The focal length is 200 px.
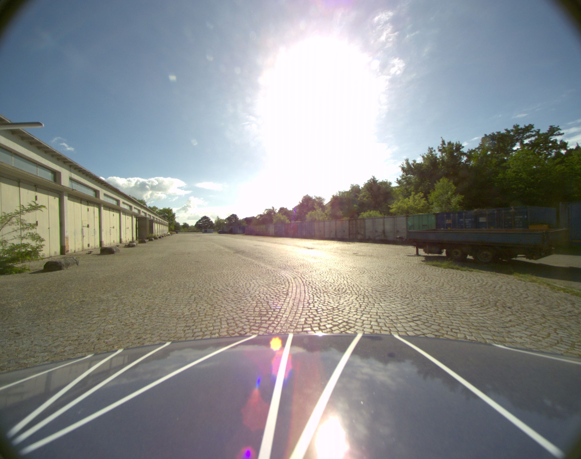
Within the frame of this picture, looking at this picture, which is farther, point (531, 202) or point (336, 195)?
point (336, 195)

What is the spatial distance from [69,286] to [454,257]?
14.0 metres

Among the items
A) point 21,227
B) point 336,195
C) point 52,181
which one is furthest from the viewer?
point 336,195

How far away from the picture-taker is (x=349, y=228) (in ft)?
82.1

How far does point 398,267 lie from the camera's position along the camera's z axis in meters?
8.48

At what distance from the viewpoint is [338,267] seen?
346 inches

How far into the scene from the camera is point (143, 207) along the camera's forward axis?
114 feet

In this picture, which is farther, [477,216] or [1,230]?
[477,216]

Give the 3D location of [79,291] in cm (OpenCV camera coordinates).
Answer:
(-563, 158, 540)

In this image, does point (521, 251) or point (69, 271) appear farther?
point (521, 251)

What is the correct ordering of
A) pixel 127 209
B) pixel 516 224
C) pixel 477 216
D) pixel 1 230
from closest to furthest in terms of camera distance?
1. pixel 1 230
2. pixel 516 224
3. pixel 477 216
4. pixel 127 209

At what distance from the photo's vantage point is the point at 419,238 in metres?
10.2

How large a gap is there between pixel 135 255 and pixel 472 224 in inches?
908

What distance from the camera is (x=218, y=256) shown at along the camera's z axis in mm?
13336

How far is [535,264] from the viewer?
8464 mm

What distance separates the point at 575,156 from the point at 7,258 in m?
50.8

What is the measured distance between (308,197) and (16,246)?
216 feet

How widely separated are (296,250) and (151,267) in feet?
32.8

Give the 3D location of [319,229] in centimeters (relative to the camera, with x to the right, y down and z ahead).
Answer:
(411, -29, 3055)

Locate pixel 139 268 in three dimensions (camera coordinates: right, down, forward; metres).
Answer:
(-6.52, 1.57, 8.74)

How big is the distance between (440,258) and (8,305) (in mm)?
15064

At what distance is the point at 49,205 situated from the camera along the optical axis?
1087 cm

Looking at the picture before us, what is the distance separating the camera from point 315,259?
11.2 metres
